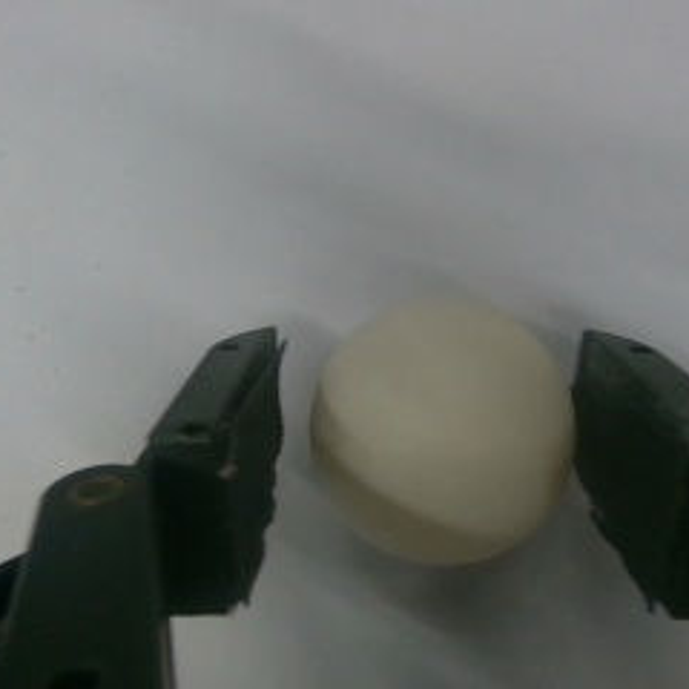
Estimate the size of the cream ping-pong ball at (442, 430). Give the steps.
Actual size: about 3.9 cm
Endpoints: (442, 302), (442, 564)
Apparent size = 564 - 302 = 262 px
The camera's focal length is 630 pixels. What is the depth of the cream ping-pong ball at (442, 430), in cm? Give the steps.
Depth = focal length * actual size / apparent size = 630 * 3.9 / 262 = 9.4 cm
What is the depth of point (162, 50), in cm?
13.5
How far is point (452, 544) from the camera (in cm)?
9.0
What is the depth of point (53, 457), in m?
0.117
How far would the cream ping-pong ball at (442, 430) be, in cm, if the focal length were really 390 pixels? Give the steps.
Depth = focal length * actual size / apparent size = 390 * 3.9 / 262 = 5.8 cm
